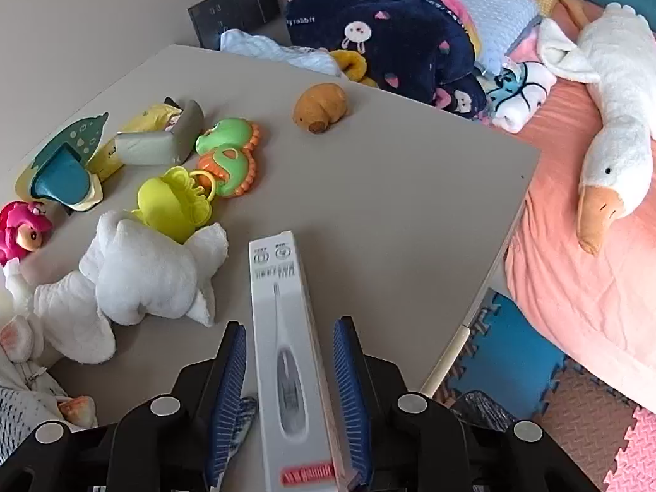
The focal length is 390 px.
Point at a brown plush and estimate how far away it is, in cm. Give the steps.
Pixel: (322, 108)
Opposite edges: (297, 125), (343, 89)
Size in the image = √((343 - 297)² + (125 - 89)²) = 58 px
Actual size ≈ 4.7 cm
Depth = focal length · actual size / size in the image = 390 · 4.7 / 58 = 31.6 cm
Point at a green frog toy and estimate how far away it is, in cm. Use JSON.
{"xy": [230, 155], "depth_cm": 27.6}
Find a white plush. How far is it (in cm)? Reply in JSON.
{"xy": [151, 272], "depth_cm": 18.9}
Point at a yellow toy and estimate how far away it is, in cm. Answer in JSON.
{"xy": [170, 203], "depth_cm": 25.1}
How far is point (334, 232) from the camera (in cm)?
24.7
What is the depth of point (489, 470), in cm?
6.2
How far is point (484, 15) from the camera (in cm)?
64.0
